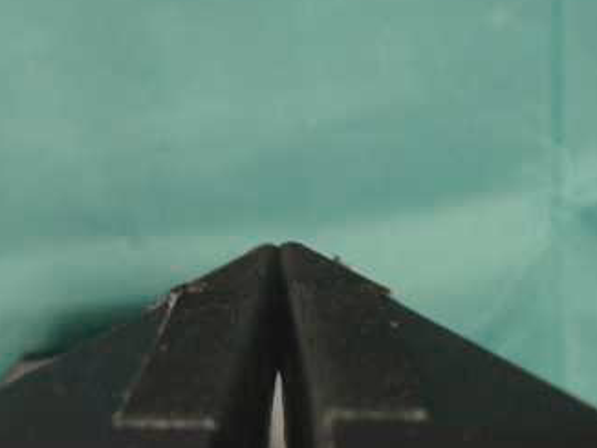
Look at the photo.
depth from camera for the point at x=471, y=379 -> 9.7 cm
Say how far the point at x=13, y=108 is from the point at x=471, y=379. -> 31.0 cm
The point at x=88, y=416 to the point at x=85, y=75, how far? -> 30.4 cm
